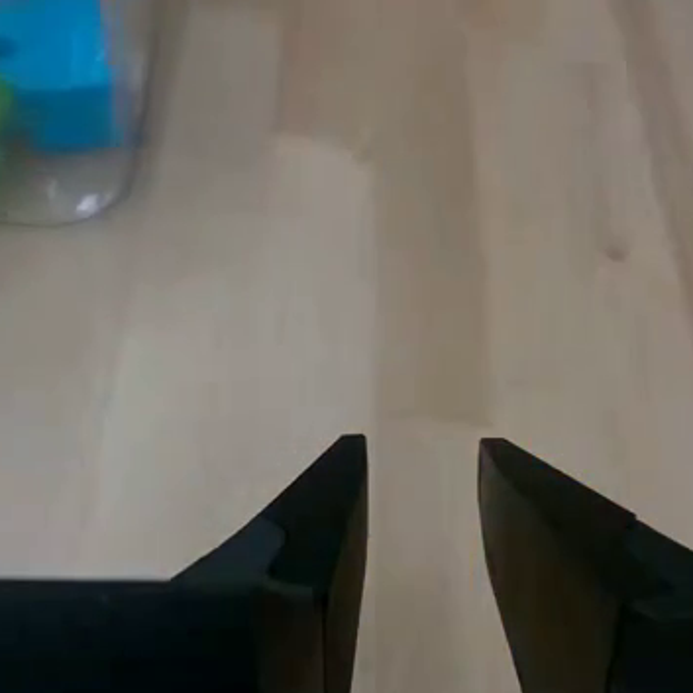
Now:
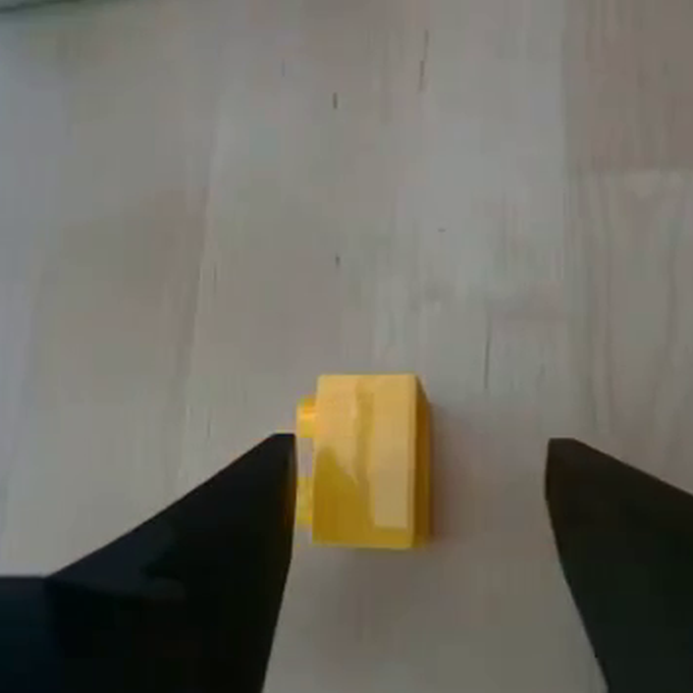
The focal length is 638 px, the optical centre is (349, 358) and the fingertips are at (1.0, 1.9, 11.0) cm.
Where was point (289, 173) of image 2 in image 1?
[177, 398]
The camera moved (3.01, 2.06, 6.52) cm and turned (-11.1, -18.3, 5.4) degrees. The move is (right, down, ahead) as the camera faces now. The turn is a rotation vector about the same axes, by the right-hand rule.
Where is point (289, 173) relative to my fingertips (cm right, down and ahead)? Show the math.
Same point in image 1: (177, 398)
Lens distortion: small
Without the rotation = (177, 398) rotated by (11.1, 18.3, -5.4) degrees = (383, 280)
Shift in y = 280 - 173 = 107 px
Pixels from centre = 280 - 358 = -78 px
Depth = (focal length × move down - pixels from centre × move ahead) / shift = (638 × 2.06 - (-78) × 6.52) / 107 = (1314.28 - (-508.56)) / 107 = 1822.84 / 107 = 17.0 cm
Right of the camera = (x - centre x) × depth / focal length = (289 - 349) × 17.0 / 638 = -1.6 cm
Down from the camera = (y - centre y) × depth / focal length = (173 - 358) × 17.0 / 638 = -4.9 cm
Offset = (right, down, depth) - fingertips = (-1.6, -4.9, 17.0) - (1.0, 1.9, 11.0) = (-2.6, -6.8, 6.0) cm
Between the fingers? no
